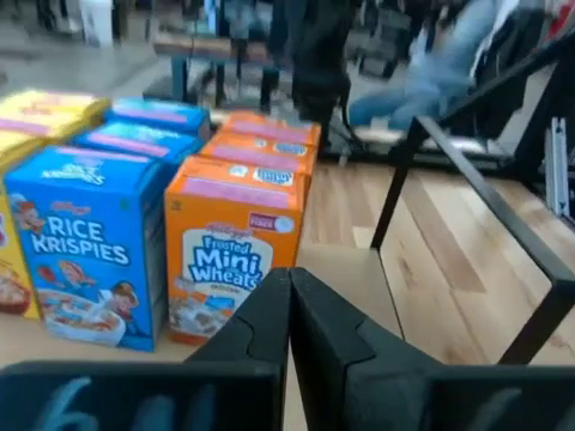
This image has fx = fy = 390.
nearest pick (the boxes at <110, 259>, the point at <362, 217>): The boxes at <110, 259>
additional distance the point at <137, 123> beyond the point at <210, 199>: 81 mm
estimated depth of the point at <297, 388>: 246 mm
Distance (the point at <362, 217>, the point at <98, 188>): 394 mm
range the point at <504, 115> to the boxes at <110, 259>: 701 mm
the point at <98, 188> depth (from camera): 186 mm
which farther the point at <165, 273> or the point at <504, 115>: The point at <504, 115>
